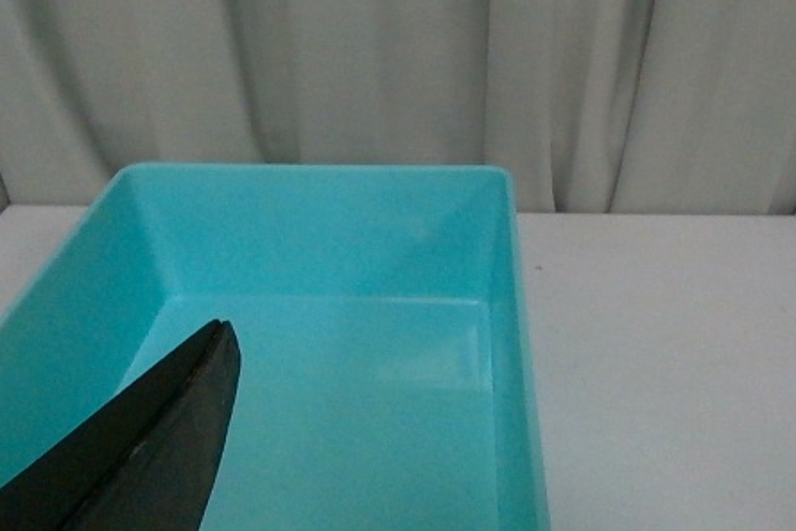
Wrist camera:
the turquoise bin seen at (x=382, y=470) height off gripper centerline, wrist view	down by 25.1 cm
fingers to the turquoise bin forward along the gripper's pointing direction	16.8 cm
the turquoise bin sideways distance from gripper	left by 4.4 cm
